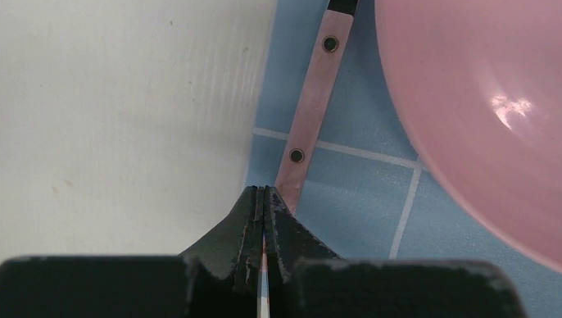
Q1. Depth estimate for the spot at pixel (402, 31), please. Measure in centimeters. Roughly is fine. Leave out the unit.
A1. 12

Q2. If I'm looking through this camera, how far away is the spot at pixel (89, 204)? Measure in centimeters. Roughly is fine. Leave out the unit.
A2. 19

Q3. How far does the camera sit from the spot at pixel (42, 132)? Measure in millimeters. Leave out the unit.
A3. 185

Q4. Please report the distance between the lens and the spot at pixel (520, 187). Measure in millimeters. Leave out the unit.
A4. 131

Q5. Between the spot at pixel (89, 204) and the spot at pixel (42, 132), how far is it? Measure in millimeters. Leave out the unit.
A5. 47

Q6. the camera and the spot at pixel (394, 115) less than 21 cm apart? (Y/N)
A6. Y.

